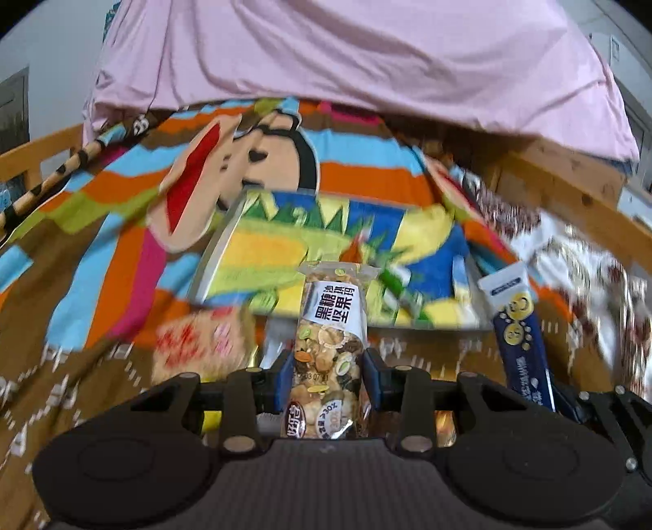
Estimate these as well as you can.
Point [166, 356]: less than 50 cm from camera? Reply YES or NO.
YES
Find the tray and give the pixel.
[220, 245]
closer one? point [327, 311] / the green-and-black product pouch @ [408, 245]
I'd need a view that shows the green-and-black product pouch, and this one doesn't.
